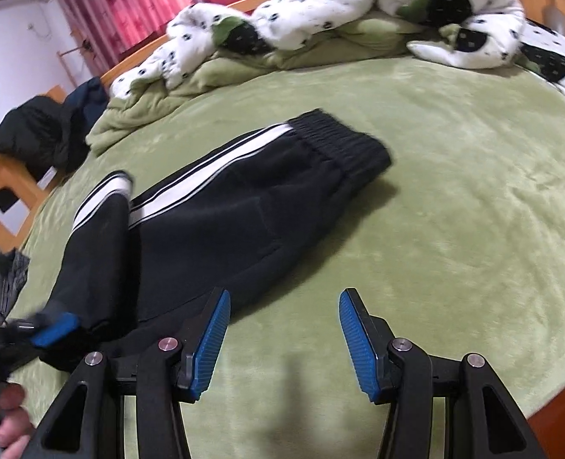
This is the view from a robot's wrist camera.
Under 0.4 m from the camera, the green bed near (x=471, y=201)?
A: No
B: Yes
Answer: B
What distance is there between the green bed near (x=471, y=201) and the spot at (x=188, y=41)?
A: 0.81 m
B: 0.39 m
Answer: A
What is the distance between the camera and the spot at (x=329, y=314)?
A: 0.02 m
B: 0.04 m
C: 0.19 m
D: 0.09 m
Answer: C
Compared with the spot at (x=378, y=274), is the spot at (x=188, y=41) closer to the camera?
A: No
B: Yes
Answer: A
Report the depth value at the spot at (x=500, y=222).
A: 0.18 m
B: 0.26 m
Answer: A
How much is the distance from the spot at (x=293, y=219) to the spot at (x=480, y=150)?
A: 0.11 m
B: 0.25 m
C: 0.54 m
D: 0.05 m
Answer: B
